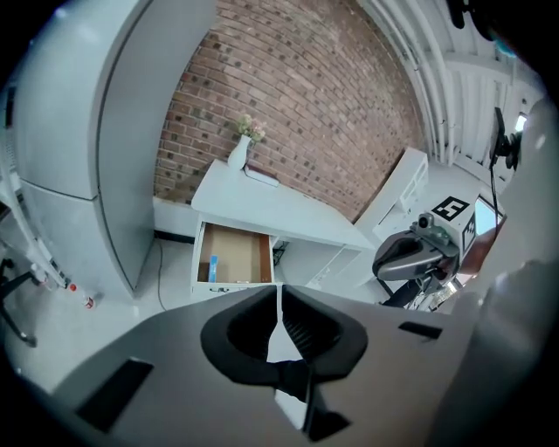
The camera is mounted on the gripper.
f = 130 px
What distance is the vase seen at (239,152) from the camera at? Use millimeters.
Roughly 752 mm.

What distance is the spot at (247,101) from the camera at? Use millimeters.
Roughly 659 mm.

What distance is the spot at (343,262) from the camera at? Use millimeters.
Roughly 1186 mm.

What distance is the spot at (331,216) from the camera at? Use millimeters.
Roughly 1092 mm.

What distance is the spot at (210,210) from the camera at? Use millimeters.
Roughly 364 mm.

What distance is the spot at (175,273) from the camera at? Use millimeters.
Roughly 815 mm.

